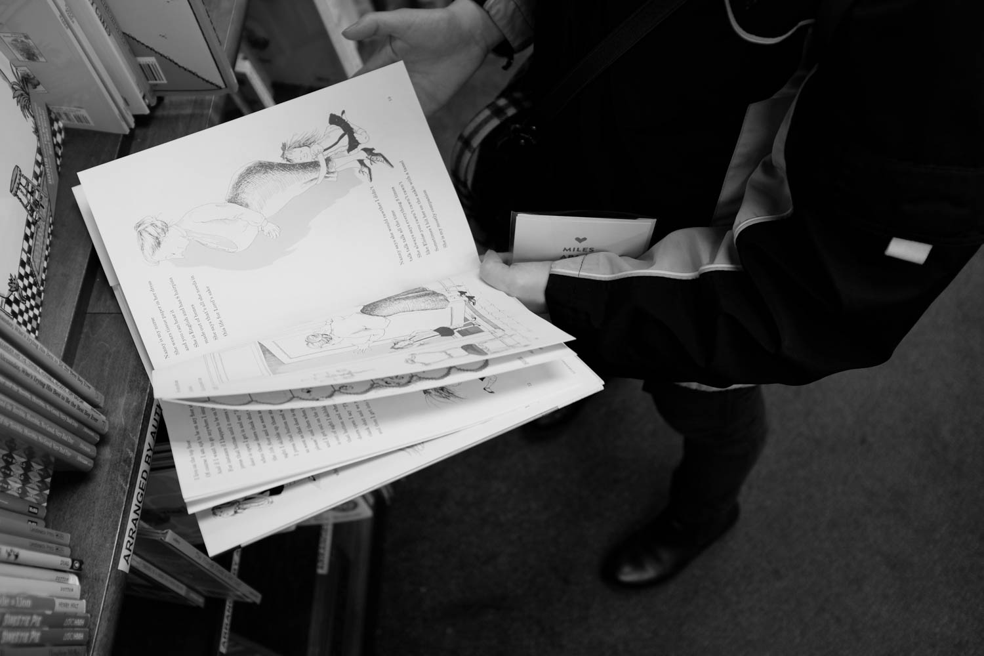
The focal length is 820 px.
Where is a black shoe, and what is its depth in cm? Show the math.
Position in the image: (660, 551)
Edges: (601, 576), (737, 516)
Apparent span = √((737 − 601)² + (576 − 516)²) = 149 px
True span ≈ 21.4 cm
Distance = focal length × true span / apparent span = 820 × 21.4 / 149 = 117.8 cm
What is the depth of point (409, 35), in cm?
75.6
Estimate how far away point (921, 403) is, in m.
1.330
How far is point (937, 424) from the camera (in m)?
1.313
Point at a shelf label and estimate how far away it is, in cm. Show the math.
Position in the image: (140, 488)
Edges: (122, 571), (157, 401)
Apparent span = √((157 − 122)² + (571 − 401)²) = 174 px
True span ≈ 12.3 cm
Distance = focal length × true span / apparent span = 820 × 12.3 / 174 = 58.0 cm
